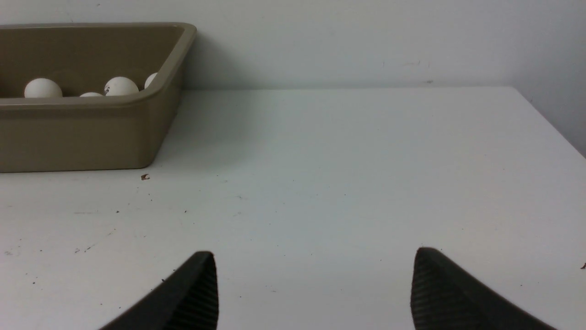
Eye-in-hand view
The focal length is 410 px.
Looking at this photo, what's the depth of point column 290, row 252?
0.334 metres
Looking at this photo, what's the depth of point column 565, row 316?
0.287 metres
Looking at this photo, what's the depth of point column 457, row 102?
0.550 metres
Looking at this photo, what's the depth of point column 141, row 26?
0.517 metres
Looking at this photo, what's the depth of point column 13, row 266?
0.322 metres
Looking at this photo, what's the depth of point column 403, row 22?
0.544 metres
